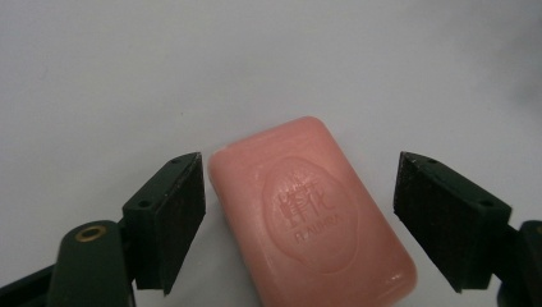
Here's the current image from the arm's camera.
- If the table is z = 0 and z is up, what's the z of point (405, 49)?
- 0 millimeters
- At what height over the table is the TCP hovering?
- 20 millimeters
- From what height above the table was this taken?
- 124 millimeters
